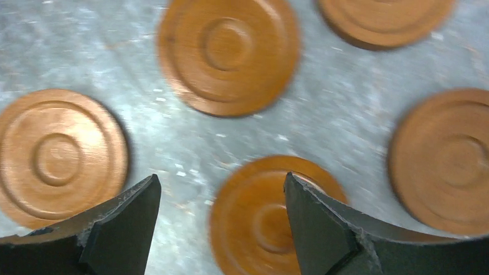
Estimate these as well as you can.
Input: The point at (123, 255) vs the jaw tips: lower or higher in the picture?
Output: lower
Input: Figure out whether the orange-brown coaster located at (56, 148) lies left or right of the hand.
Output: left
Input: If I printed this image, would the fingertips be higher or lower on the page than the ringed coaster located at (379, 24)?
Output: lower
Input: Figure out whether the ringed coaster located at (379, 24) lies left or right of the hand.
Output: right
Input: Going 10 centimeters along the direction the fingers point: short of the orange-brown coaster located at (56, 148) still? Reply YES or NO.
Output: NO
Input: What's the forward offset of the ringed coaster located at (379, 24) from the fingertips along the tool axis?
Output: about 12.0 centimeters
